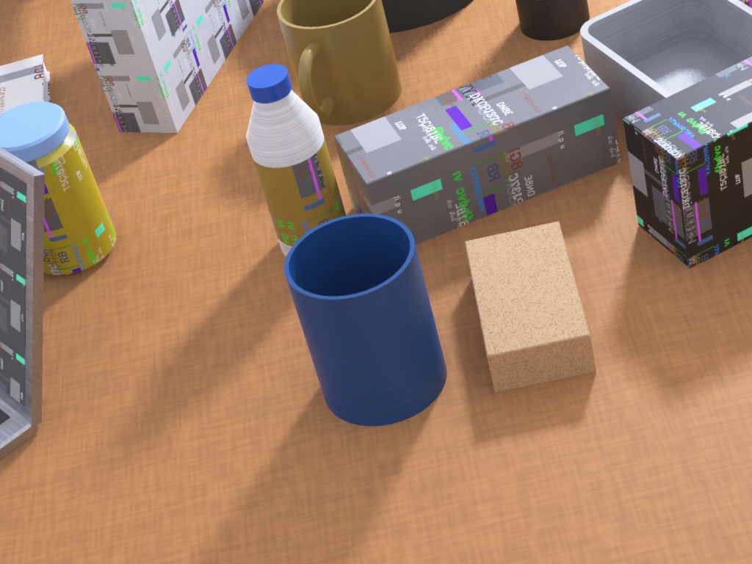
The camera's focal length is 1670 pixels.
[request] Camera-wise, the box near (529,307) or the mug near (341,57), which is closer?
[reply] the box
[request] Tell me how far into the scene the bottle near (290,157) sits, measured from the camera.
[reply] roughly 119.1 cm
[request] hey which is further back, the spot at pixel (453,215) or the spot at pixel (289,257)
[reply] the spot at pixel (453,215)
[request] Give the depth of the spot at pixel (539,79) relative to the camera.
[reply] roughly 125.1 cm
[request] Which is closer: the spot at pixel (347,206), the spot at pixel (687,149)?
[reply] the spot at pixel (687,149)
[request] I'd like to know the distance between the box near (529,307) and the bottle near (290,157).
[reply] roughly 21.0 cm
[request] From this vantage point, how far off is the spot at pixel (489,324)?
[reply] roughly 110.4 cm
